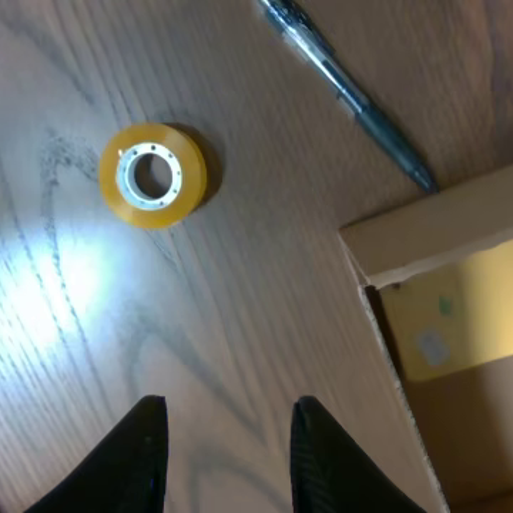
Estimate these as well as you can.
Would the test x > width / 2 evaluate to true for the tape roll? no
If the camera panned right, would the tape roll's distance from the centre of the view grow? yes
